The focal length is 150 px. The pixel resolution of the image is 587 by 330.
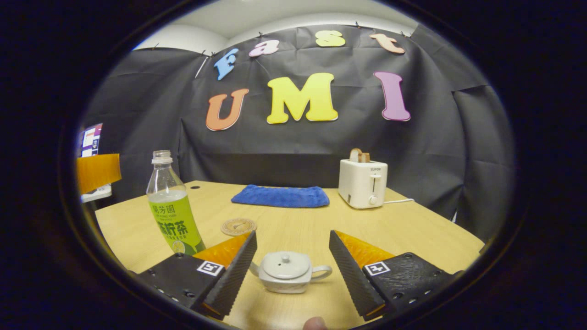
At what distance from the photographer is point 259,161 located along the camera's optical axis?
726 mm

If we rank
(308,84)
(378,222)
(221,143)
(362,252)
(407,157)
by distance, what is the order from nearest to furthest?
(362,252) < (378,222) < (407,157) < (308,84) < (221,143)

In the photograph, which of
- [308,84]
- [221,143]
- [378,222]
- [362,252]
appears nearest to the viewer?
[362,252]

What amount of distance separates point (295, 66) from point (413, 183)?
969mm

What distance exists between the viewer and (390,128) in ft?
1.808

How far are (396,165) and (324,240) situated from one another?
0.567m

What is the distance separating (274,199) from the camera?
507 mm

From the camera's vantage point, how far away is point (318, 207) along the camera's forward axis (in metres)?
0.468

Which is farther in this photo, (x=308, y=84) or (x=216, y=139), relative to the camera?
(x=216, y=139)

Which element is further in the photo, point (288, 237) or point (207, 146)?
point (207, 146)

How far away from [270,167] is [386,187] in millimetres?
606

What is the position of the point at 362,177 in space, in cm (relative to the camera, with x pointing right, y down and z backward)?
(20.6, 3.1, -41.8)

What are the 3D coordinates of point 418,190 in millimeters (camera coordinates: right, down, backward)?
(620, 124, -529)

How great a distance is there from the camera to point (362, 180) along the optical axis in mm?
418

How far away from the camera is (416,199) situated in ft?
1.751

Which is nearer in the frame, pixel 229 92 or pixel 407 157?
pixel 407 157

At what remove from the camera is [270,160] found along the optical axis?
2.345ft

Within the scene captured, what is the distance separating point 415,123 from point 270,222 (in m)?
0.782

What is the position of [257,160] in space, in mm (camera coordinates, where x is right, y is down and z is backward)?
(-193, -49, -728)

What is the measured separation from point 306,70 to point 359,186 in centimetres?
73.6

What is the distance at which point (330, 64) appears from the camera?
0.605m

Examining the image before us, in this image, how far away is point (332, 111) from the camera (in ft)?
2.073

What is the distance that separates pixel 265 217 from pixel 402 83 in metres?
0.904
